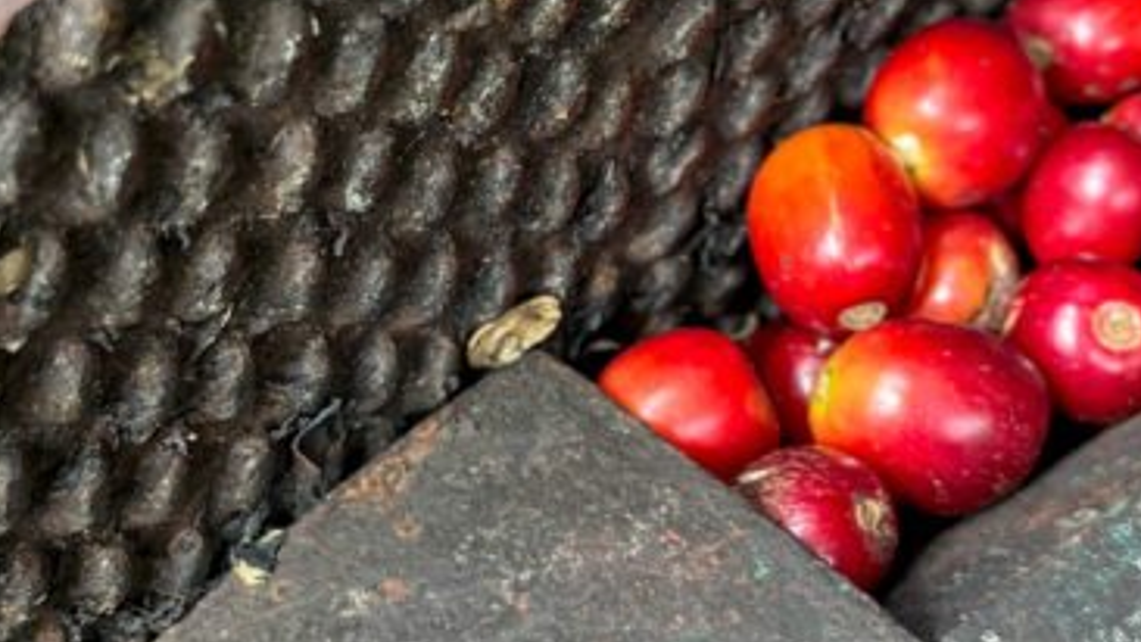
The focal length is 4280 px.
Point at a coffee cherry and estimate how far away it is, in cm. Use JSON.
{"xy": [936, 412], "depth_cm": 28.8}
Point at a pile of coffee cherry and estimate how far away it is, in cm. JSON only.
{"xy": [1033, 244], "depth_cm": 30.7}
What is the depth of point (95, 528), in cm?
26.9
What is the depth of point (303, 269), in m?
0.270
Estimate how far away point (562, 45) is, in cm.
27.8
